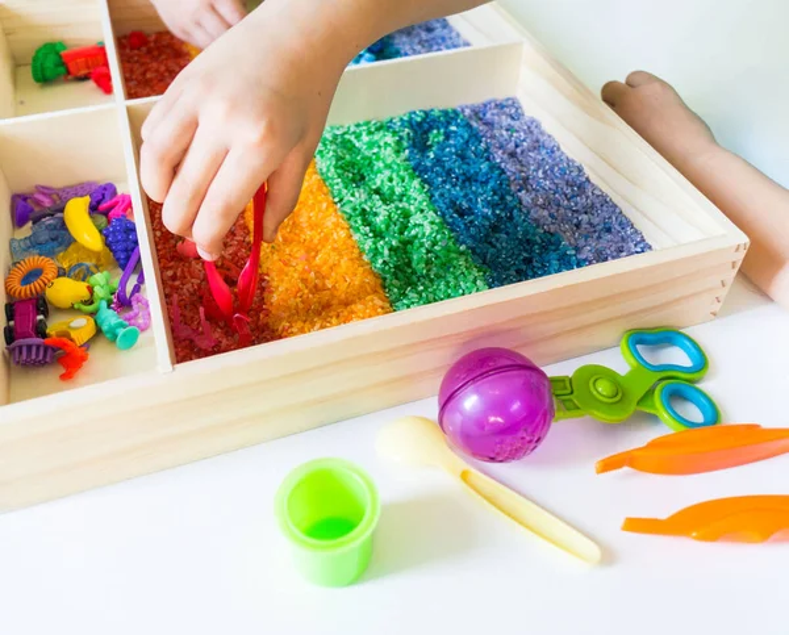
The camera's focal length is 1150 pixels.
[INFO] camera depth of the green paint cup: 0.628 meters
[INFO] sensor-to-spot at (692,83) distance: 0.981 meters
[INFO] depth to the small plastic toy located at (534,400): 0.633 meters
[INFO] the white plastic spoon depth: 0.650 meters
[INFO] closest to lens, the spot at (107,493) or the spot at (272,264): The spot at (107,493)
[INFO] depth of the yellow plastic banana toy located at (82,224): 0.808 meters
